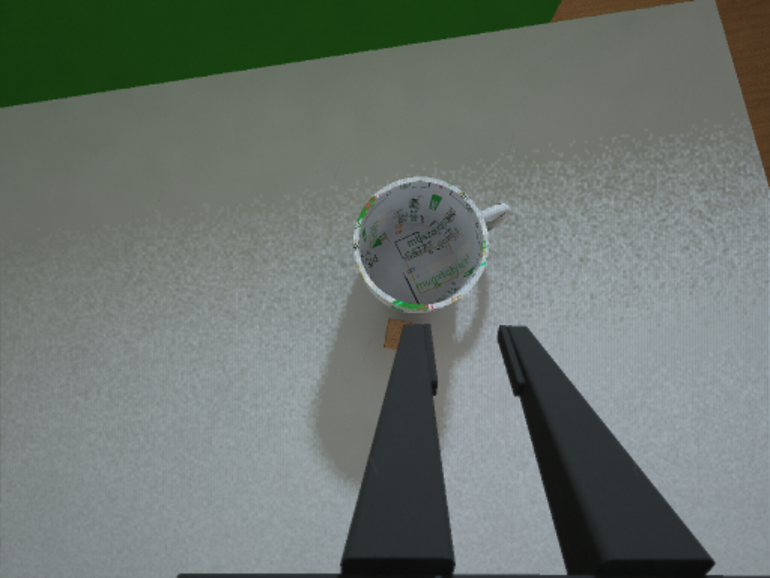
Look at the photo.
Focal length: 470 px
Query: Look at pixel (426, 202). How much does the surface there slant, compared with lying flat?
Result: 87 degrees
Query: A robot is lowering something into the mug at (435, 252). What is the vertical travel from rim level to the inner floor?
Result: 90mm
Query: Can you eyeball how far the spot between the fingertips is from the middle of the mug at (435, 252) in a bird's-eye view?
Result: 70mm
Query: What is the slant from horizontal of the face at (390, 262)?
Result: 0 degrees
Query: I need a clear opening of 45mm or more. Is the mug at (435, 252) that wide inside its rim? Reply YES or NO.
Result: YES
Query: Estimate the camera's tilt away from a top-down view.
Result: 7 degrees
